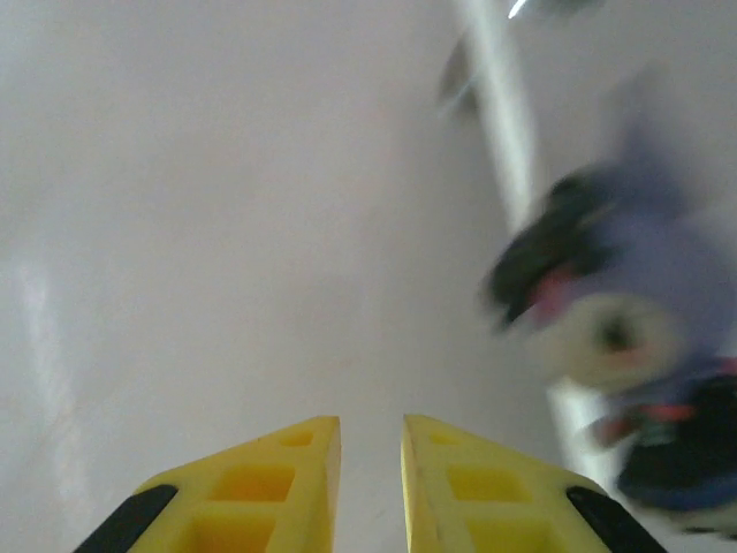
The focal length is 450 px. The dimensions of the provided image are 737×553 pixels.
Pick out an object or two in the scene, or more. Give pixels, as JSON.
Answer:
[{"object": "blurred figurine", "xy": [622, 334]}]

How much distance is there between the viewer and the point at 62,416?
0.485 feet

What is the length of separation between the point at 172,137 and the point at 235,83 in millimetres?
29

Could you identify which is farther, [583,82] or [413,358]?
[413,358]

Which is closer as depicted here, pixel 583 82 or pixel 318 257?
pixel 583 82

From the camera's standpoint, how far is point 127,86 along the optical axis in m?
0.156

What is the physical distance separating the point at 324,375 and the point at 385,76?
0.361ft

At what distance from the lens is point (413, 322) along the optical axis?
162 millimetres

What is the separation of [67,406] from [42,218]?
0.208ft

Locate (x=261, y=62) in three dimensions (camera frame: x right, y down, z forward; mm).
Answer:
(-37, -77, 161)

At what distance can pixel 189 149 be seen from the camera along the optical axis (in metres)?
0.157

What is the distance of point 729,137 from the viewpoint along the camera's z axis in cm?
10.6

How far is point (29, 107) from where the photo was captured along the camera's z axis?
0.152m

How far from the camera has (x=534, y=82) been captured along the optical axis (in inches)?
4.06

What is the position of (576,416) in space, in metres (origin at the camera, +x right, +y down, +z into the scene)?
(0.050, 0.033, 0.106)

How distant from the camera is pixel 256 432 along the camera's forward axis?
154 millimetres

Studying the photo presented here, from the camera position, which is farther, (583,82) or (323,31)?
(323,31)

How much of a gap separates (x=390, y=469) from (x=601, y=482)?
75mm
